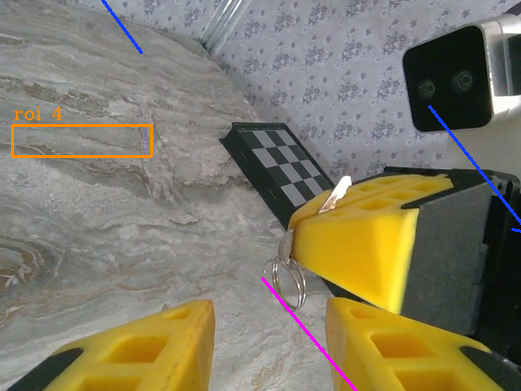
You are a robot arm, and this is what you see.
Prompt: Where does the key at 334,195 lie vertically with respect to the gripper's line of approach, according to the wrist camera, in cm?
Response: Move 2.0 centimeters up.

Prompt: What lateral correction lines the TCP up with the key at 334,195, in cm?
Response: For the key at 334,195: 2.5 centimeters to the right.

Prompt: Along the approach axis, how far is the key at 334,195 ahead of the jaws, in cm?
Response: Looks like 3.9 centimeters.

